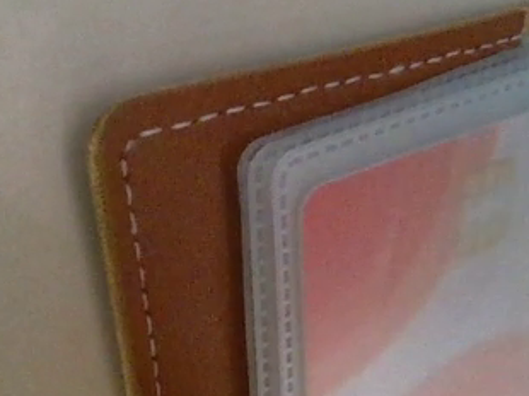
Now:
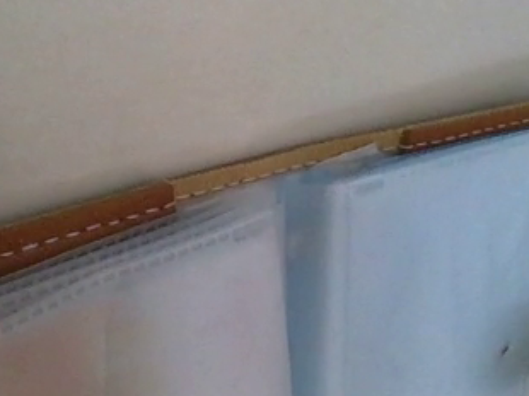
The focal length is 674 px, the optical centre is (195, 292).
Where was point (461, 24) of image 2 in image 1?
out of view
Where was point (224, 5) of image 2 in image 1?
out of view
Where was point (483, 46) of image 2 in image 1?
out of view
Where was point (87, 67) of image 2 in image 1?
out of view
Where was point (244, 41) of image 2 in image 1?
out of view
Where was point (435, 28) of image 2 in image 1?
out of view
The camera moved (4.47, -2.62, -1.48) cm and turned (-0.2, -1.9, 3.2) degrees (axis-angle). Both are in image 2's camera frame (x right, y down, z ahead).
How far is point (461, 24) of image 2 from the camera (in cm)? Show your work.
In image 1: out of view, so can't triangulate
Estimated depth ≈ 11.8 cm
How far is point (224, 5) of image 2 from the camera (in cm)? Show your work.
In image 1: out of view, so can't triangulate
Estimated depth ≈ 9.2 cm
